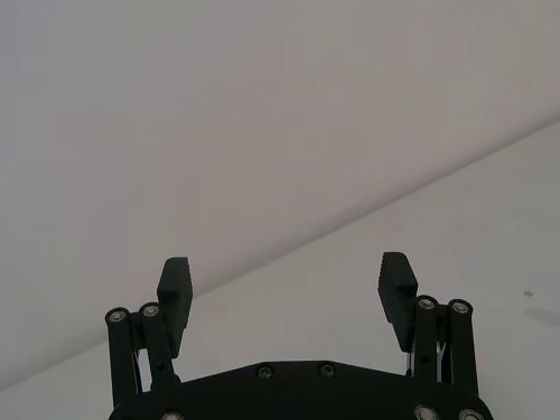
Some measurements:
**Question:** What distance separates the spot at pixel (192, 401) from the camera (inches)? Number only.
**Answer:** 4.2

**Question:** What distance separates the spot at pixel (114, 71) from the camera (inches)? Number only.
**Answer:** 13.2

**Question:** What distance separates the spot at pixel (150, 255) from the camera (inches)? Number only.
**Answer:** 16.2

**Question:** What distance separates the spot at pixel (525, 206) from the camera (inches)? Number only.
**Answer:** 16.8

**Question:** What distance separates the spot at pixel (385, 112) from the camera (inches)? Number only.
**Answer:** 19.0

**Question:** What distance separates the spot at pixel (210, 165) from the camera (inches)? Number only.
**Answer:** 16.0

